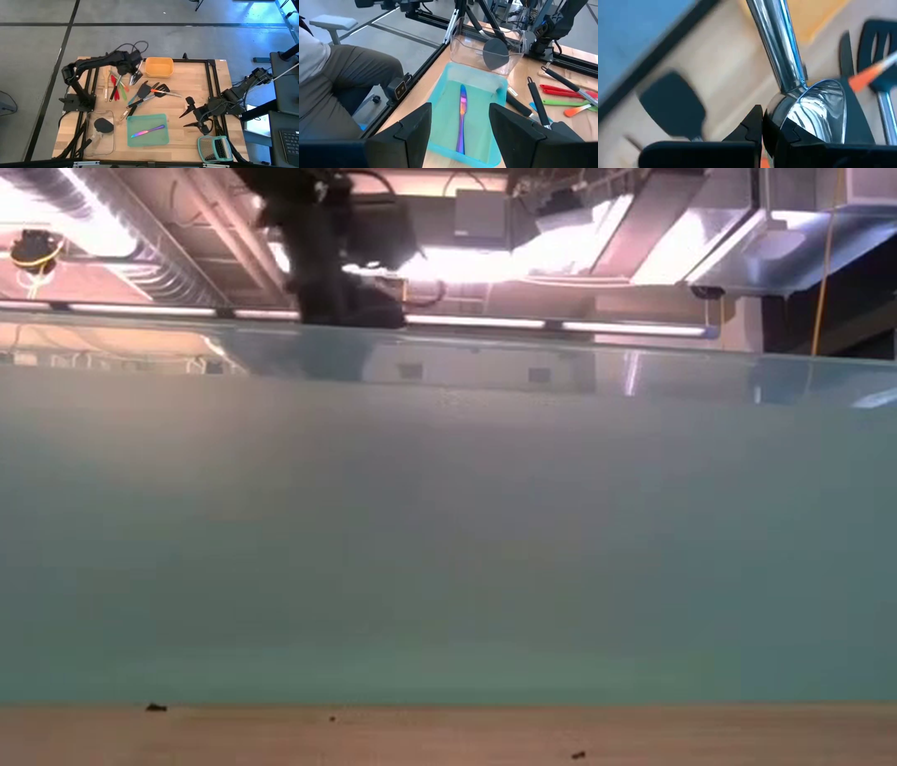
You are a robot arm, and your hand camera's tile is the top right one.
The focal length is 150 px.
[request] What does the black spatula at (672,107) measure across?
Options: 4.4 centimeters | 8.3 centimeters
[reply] 8.3 centimeters
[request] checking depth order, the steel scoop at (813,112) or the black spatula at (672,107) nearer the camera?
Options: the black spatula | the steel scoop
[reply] the steel scoop
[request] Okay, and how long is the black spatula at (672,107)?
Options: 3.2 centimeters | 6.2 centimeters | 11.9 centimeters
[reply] 11.9 centimeters
